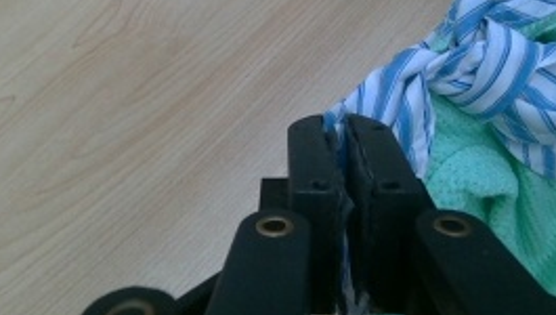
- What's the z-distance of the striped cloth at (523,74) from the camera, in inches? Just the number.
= 3.9
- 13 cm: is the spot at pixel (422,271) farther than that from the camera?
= no
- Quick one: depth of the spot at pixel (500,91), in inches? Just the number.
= 3.9
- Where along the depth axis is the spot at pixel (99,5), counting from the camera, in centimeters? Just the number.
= 24.1
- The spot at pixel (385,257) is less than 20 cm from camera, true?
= yes
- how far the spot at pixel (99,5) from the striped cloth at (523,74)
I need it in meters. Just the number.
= 0.217
